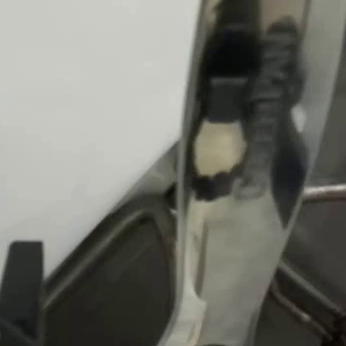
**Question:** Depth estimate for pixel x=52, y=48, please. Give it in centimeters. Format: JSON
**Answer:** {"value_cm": 24.2}

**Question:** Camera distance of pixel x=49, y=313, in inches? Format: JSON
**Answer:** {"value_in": 11.2}

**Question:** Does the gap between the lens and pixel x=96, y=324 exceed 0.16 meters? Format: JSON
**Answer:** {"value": true}

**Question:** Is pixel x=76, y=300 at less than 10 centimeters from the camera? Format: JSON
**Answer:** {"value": false}

